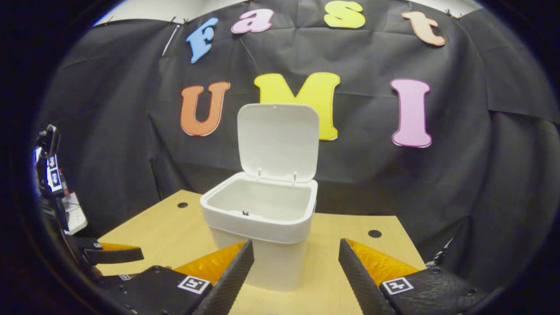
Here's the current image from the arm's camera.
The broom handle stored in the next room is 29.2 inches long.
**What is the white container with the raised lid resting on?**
It is resting on a wooden table.

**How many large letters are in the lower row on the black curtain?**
There are three letters in the lower row.

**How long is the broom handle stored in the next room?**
The broom handle is 29.2 inches long.

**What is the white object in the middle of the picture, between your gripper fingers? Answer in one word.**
Bin

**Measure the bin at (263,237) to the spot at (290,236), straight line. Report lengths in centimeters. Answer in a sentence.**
The bin at (263,237) and the spot at (290,236) sit about 4.1 centimeters from each other.

